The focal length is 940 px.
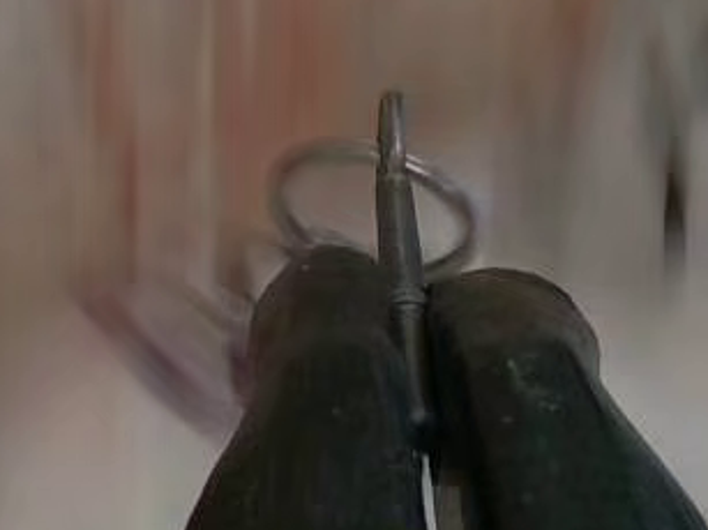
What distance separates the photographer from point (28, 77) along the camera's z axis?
0.467 m

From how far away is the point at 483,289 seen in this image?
86 mm

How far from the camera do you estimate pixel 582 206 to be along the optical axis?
38.34 inches

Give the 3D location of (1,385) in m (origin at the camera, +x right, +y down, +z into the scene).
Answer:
(-0.320, 0.110, 0.846)

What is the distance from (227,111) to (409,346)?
1.606ft

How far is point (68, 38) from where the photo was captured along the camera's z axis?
463mm

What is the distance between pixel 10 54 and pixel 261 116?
169mm

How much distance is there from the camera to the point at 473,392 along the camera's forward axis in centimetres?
7.1

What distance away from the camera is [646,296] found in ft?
2.988

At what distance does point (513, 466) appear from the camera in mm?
64

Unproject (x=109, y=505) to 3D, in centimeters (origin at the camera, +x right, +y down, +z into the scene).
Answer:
(-20.5, 20.2, 78.7)

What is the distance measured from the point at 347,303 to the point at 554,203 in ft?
3.003

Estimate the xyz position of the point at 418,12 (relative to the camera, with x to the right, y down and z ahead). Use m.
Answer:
(0.041, -0.160, 0.591)

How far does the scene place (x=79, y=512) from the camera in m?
0.783

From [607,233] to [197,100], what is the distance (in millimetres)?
543

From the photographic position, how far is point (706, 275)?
0.927 metres
